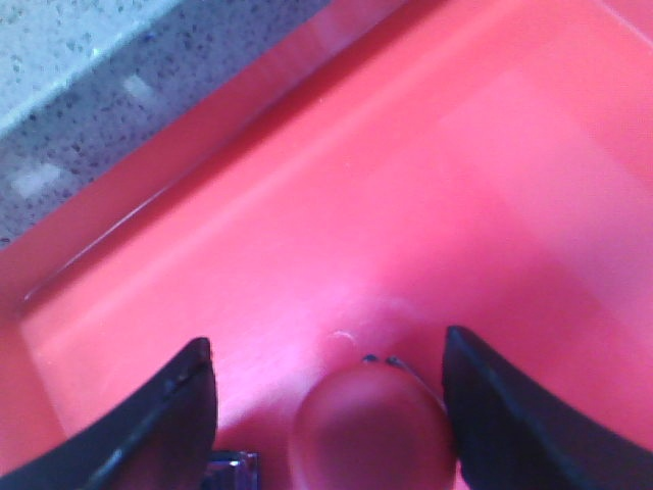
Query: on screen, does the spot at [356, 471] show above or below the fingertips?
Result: Below.
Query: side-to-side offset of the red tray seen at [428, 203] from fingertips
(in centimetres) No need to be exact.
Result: 4 cm right.
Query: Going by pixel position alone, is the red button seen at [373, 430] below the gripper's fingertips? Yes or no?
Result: Yes.
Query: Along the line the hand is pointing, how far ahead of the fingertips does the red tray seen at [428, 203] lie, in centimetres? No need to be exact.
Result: 9 cm.
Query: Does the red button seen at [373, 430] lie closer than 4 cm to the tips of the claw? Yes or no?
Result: Yes.
